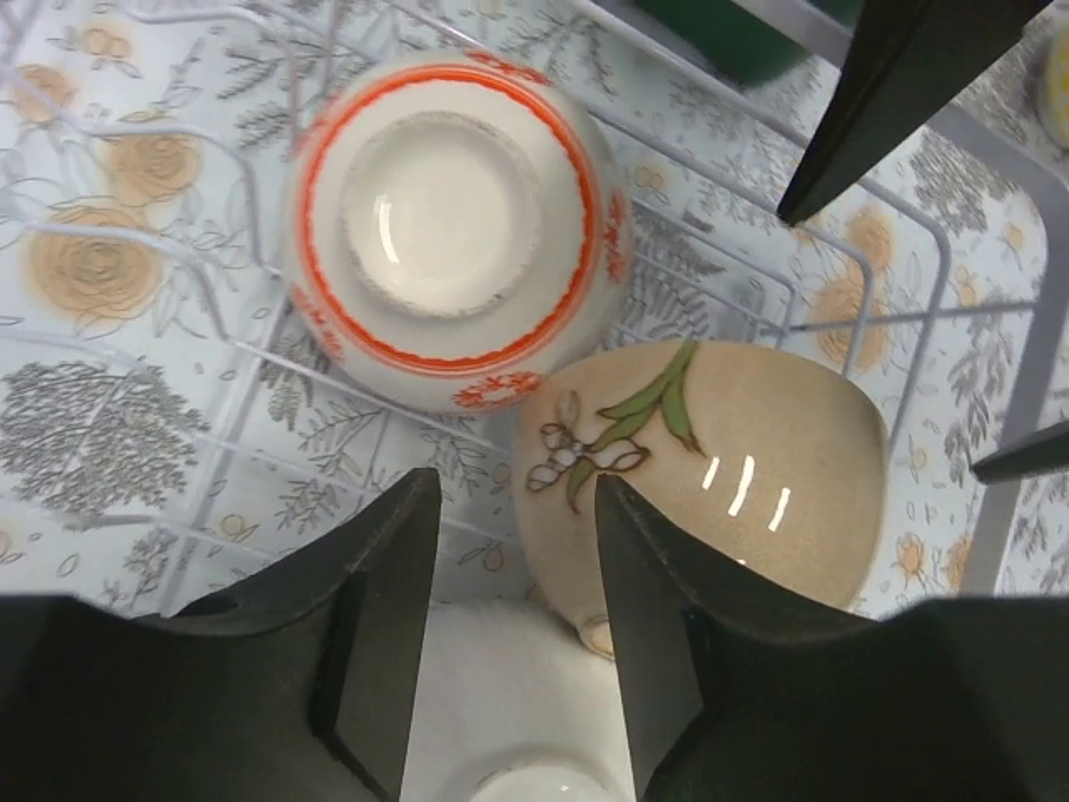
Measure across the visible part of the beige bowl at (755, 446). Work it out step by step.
Actual size ≈ 10.3 cm
Opposite edges: (519, 522), (886, 446)
Size in pixels = √((886 − 519)² + (522 − 446)²) = 375 px
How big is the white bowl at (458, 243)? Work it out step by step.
Actual size ≈ 9.9 cm
Opposite edges: (311, 328), (597, 127)
Size in pixels = √((597 − 311)² + (328 − 127)²) = 350 px
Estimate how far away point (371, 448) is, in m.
0.245
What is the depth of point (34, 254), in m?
0.214
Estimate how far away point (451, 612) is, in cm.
21.2
